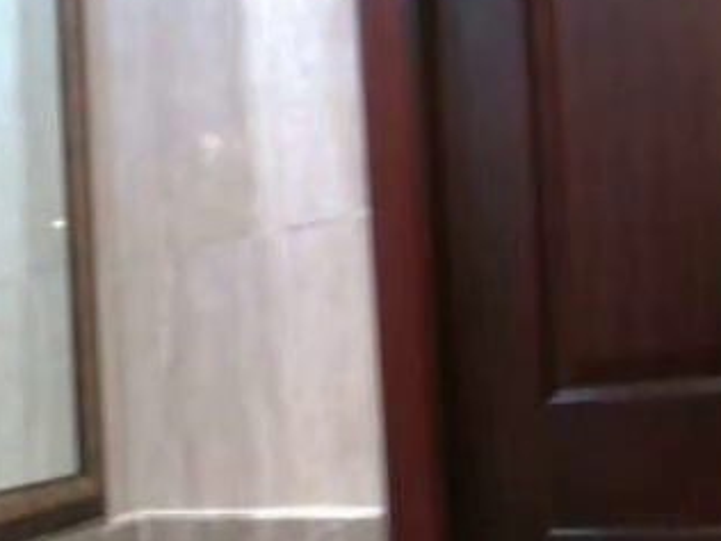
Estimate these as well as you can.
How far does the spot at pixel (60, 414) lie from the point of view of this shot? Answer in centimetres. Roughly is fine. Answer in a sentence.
The camera is separated from the spot at pixel (60, 414) by 112 centimetres.
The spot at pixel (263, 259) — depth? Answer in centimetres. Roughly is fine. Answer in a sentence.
Looking through the camera, the spot at pixel (263, 259) is about 104 centimetres away.
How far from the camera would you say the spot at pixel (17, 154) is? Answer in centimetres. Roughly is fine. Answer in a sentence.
From where the picture was taken, the spot at pixel (17, 154) is about 119 centimetres away.
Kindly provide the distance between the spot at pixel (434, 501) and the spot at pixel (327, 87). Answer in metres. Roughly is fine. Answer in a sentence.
The spot at pixel (434, 501) and the spot at pixel (327, 87) are 0.44 metres apart.
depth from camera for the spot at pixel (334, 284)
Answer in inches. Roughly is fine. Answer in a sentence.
The spot at pixel (334, 284) sits 39 inches from the camera.
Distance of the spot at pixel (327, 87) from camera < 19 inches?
No
